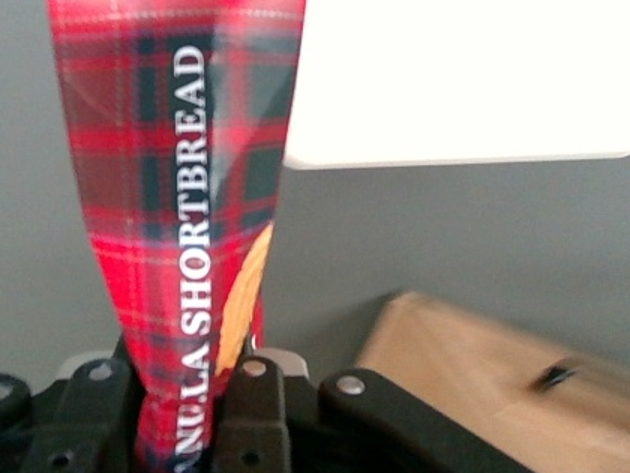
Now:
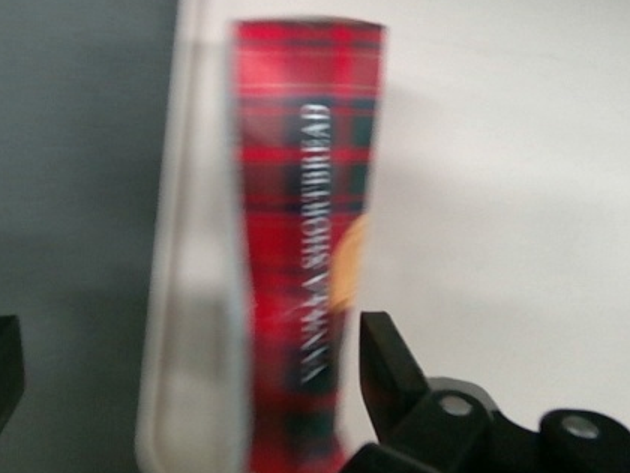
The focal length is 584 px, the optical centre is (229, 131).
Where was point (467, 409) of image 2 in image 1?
on the gripper
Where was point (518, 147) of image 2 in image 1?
out of view
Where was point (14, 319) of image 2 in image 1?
on the gripper
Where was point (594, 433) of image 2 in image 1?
on the gripper
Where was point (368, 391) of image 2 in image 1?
on the gripper
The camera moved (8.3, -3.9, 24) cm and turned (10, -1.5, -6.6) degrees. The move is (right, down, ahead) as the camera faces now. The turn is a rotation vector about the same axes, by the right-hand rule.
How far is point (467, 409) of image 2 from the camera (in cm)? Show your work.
In image 1: it moves with the camera, so can't triangulate
Depth by eye ≈ 10.1 cm
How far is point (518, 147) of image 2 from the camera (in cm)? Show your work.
In image 1: out of view, so can't triangulate
Depth by eye ≈ 25.7 cm
